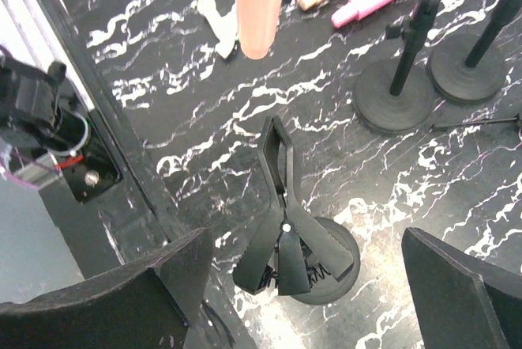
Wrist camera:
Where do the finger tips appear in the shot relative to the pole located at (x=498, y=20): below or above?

Below.

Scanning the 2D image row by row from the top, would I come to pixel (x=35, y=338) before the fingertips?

No.

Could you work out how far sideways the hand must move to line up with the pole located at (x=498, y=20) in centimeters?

Right by 21.4 cm.

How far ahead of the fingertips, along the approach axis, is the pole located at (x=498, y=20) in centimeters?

30.3 cm.

